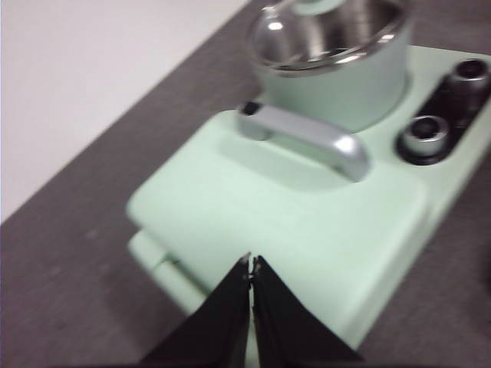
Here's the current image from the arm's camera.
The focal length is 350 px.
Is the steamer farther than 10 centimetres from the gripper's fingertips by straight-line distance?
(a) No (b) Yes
b

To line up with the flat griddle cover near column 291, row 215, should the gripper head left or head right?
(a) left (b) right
b

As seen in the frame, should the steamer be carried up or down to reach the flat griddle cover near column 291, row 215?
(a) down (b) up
a

